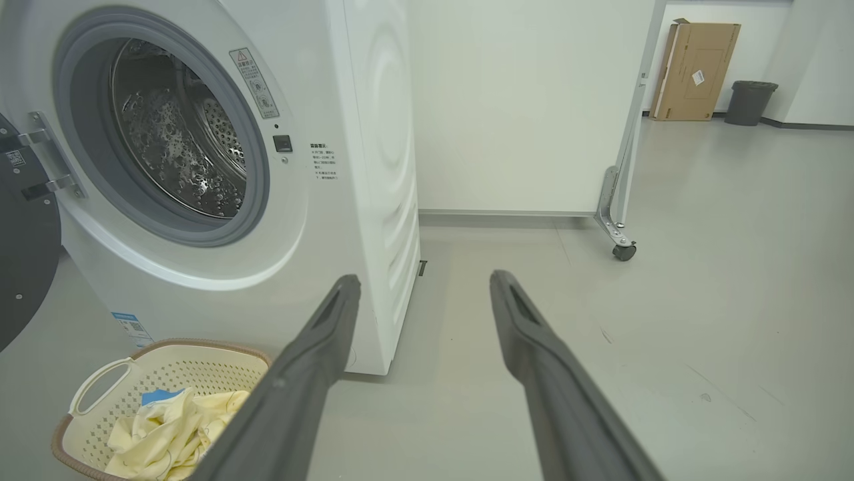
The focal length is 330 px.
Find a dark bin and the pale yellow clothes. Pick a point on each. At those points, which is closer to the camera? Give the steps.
Dark bin: pixel (747, 102), depth: about 234.2 cm
Pale yellow clothes: pixel (166, 434), depth: about 44.9 cm
Compare the depths: 44.9 < 234.2
Closer to the camera: pale yellow clothes
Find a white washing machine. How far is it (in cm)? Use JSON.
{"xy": [321, 221], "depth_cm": 46.9}
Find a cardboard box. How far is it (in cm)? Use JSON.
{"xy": [694, 71], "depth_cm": 233.7}
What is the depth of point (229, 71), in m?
0.394
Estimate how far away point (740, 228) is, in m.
1.090
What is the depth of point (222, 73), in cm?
39.8
